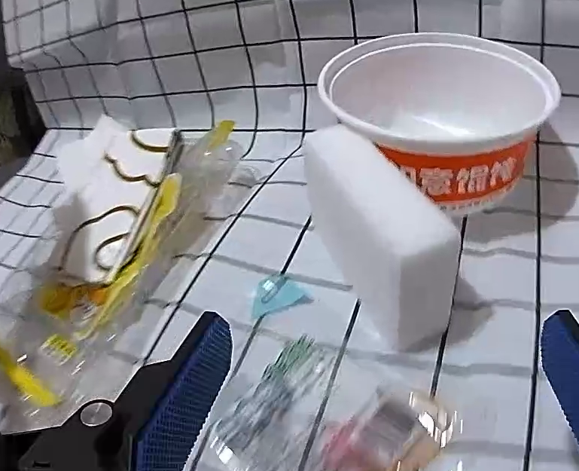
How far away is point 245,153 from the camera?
38.2cm

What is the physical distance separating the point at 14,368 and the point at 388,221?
233 millimetres

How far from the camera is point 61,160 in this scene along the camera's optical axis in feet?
1.15

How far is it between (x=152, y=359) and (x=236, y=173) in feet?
0.56

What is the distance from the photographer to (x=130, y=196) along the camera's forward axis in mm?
307

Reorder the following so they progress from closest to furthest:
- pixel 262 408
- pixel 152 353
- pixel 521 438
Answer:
pixel 521 438 → pixel 262 408 → pixel 152 353

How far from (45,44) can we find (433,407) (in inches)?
19.04

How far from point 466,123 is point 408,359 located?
0.19 metres

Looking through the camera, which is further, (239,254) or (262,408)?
(239,254)

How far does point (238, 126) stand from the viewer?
1.356 feet

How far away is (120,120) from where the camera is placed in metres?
0.47

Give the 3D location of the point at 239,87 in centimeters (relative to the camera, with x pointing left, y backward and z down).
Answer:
(4.8, -39.5, -12.8)

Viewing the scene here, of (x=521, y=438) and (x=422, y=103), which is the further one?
(x=422, y=103)

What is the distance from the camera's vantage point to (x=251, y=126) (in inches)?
16.07

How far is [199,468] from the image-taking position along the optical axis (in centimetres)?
19.4

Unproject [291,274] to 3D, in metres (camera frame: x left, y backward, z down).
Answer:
(-0.001, -0.266, 0.022)

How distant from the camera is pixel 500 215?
26.5cm

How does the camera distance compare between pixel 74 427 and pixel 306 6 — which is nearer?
pixel 74 427

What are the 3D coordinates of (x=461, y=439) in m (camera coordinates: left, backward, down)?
(-0.069, -0.175, 0.089)

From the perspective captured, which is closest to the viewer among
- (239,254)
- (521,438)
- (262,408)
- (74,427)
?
(74,427)

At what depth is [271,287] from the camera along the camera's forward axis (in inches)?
10.31

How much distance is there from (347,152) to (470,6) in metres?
0.17

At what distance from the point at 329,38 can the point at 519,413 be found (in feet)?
0.96
